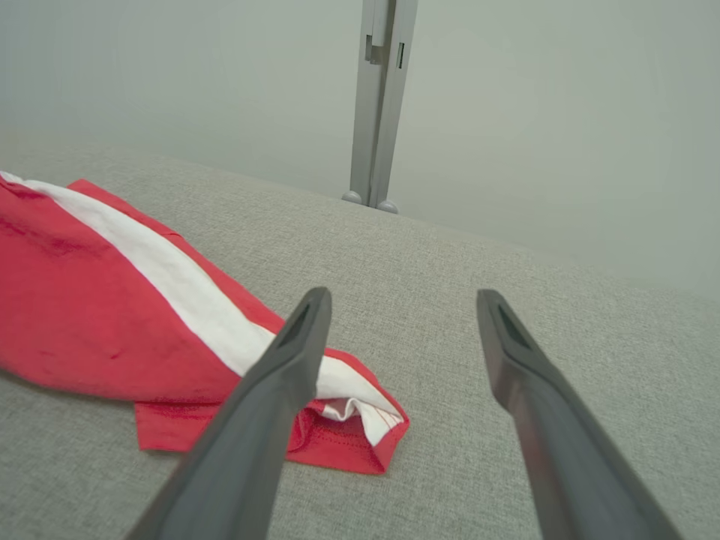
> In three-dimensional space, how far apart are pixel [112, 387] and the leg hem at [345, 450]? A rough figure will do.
about 5 in
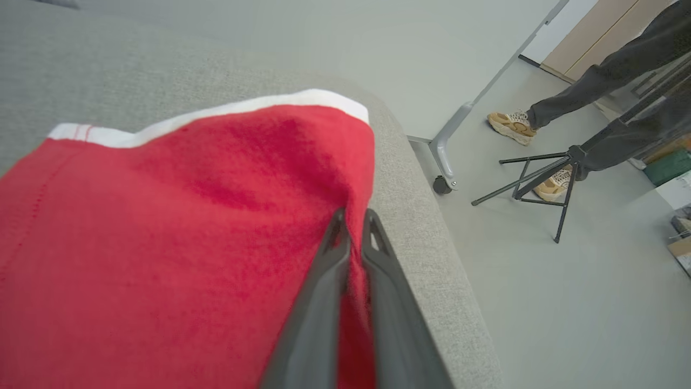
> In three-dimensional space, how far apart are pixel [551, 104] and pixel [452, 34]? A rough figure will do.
about 43 in
